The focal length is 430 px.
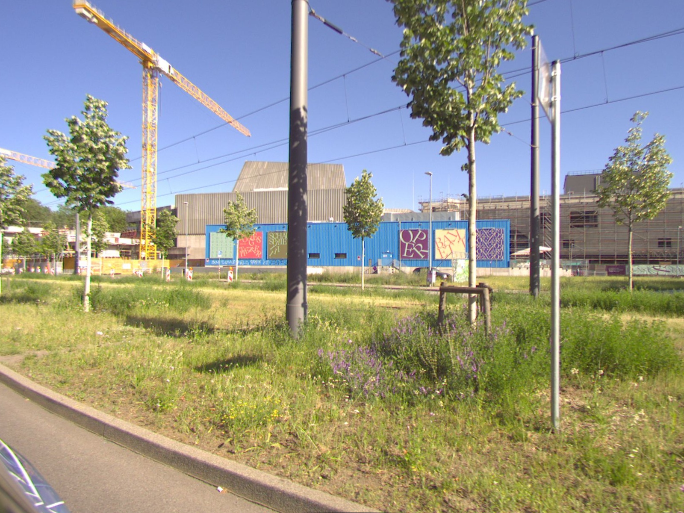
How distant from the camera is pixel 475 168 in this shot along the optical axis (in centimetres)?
528

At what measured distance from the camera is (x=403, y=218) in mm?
69653

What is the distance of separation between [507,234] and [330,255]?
86.4 feet

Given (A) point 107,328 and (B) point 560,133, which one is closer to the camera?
(B) point 560,133

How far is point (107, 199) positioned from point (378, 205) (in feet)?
40.4

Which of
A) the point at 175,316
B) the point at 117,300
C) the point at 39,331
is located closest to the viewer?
the point at 39,331

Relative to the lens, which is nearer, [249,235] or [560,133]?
[560,133]

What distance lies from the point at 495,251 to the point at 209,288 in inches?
1771

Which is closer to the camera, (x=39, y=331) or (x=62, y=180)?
(x=39, y=331)

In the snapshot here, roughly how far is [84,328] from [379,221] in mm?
14756

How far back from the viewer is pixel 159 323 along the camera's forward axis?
33.3 feet

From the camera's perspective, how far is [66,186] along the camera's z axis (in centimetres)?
1247

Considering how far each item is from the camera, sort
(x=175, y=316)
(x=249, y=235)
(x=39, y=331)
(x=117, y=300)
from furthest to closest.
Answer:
(x=249, y=235), (x=117, y=300), (x=175, y=316), (x=39, y=331)

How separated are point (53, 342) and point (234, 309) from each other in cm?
571

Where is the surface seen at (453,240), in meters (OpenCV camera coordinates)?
(16.37, -2.27, 61.55)

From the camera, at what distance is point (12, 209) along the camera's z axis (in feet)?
62.4

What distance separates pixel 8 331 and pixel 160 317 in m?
2.98

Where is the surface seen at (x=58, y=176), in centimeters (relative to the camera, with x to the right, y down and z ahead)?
(-790, -217, 1225)

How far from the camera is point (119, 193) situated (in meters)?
12.1

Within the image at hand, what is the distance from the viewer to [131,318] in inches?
439

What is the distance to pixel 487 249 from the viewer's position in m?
60.2

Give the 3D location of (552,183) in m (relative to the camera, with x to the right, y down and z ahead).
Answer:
(1.68, -0.57, 3.34)

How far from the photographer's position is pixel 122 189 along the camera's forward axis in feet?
40.8
